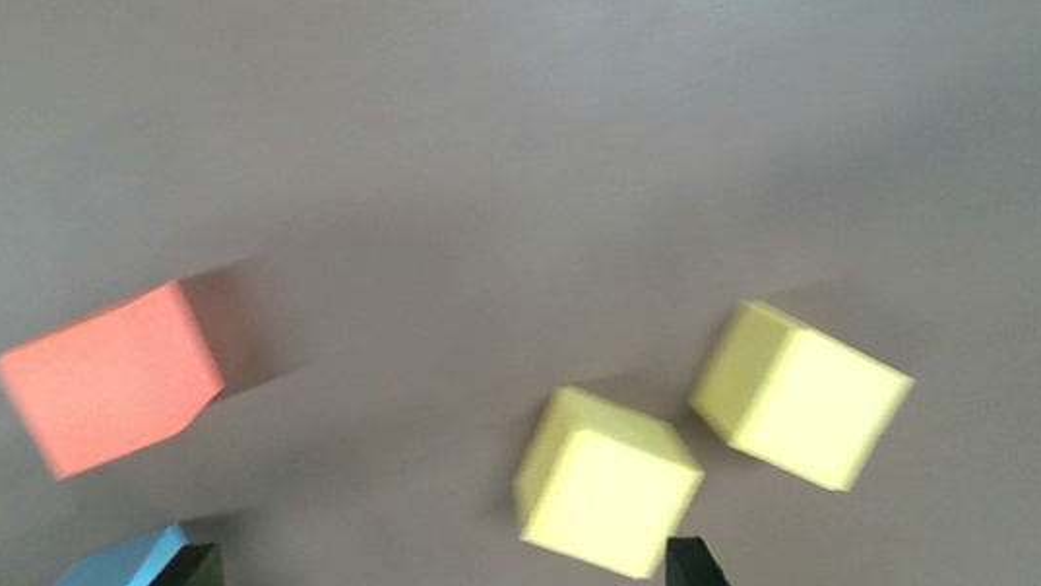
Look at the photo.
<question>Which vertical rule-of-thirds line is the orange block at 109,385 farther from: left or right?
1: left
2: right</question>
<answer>2</answer>
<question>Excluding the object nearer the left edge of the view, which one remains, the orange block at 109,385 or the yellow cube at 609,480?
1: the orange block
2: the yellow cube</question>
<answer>2</answer>
